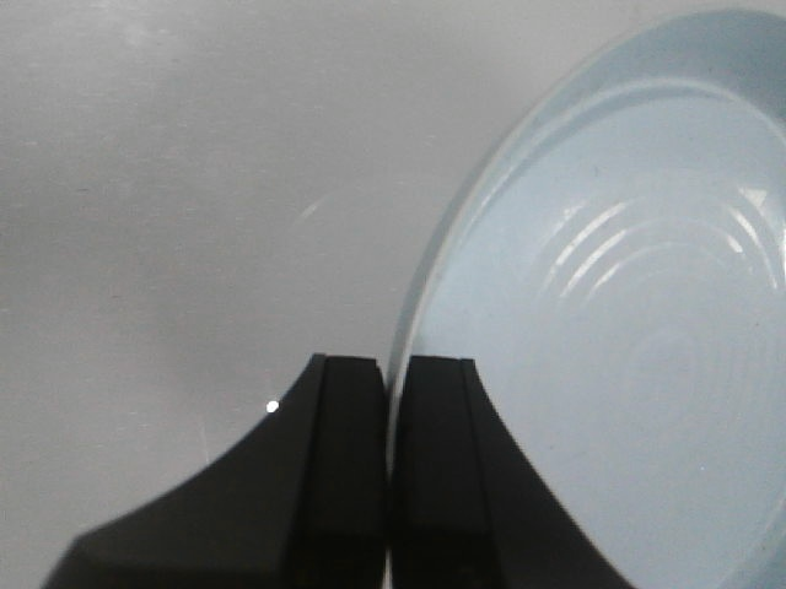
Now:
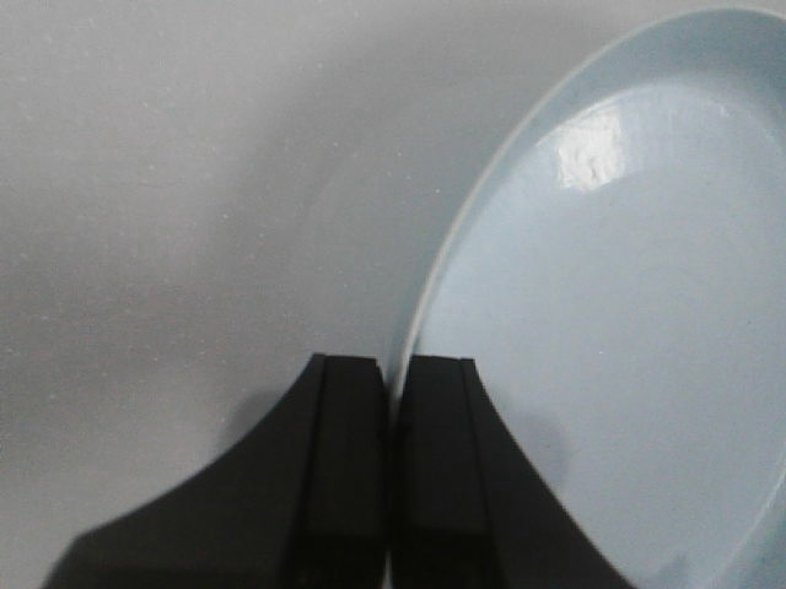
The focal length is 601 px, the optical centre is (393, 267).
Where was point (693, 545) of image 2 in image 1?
out of view
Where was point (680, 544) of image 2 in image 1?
out of view
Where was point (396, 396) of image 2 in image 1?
on the gripper
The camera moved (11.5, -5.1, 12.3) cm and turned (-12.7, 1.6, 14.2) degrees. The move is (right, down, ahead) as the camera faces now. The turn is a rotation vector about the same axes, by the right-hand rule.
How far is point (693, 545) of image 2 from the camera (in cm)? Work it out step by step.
In image 1: out of view, so can't triangulate
Estimated depth ≈ 18.5 cm
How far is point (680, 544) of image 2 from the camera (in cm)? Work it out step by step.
In image 1: out of view, so can't triangulate
Estimated depth ≈ 18.3 cm
